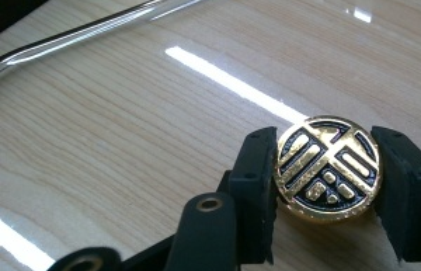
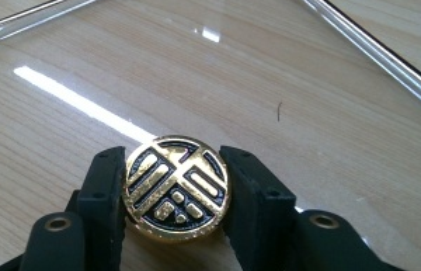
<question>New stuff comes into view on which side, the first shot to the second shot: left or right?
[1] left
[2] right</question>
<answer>2</answer>
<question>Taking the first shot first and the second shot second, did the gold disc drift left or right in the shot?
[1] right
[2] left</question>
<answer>2</answer>
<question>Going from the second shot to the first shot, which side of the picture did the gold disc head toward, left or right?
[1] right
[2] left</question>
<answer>1</answer>
